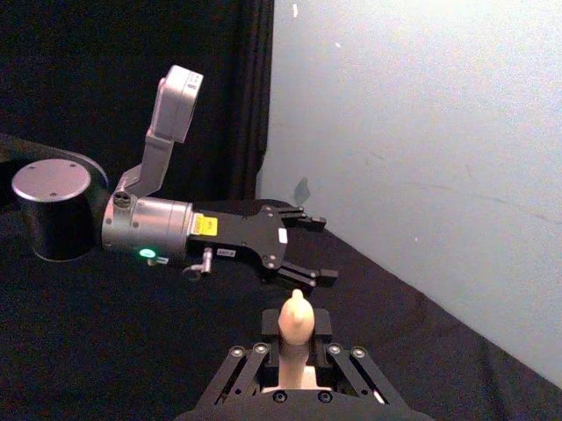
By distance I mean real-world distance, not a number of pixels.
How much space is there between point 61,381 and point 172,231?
0.164 metres

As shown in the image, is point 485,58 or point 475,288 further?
point 475,288

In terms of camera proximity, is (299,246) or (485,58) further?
(299,246)

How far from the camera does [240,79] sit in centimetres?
90.6

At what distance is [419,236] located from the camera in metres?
0.542

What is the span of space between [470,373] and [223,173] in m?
0.769

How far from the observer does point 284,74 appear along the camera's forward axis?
85.6 centimetres

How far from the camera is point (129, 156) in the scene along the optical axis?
888 millimetres

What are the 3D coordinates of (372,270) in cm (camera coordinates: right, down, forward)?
(15.8, 10.2, 58.6)

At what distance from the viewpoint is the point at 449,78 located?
0.481 metres

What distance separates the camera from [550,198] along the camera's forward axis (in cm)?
38.6

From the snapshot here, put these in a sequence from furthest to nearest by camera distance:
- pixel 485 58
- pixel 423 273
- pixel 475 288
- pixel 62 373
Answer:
1. pixel 423 273
2. pixel 475 288
3. pixel 485 58
4. pixel 62 373

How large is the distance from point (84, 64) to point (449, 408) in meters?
0.922

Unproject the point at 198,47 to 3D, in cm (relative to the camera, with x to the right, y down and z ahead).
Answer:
(-20.2, -41.1, 86.4)

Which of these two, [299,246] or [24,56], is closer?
[299,246]

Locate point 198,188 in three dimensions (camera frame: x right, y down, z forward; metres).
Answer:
(-0.231, -0.064, 0.983)

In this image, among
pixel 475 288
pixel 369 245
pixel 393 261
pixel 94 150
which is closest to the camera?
pixel 475 288

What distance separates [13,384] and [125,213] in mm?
174

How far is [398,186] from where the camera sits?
570mm

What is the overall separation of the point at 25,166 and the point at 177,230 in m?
0.140

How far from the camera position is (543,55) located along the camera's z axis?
38.2 centimetres

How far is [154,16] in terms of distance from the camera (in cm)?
80.4

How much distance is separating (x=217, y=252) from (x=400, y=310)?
11.55 inches
